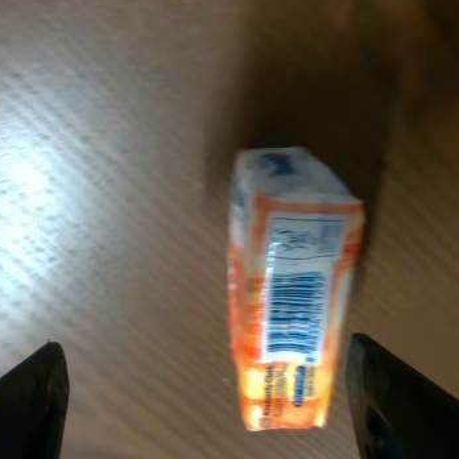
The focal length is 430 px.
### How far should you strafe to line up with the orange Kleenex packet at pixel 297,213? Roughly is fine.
Right: 0.02 m

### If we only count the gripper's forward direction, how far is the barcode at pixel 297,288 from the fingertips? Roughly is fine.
0.02 m

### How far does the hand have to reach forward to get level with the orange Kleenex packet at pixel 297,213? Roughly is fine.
0.02 m

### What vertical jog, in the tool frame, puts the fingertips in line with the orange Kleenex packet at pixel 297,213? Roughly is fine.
Up: 0.03 m

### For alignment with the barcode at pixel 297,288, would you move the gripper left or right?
Right

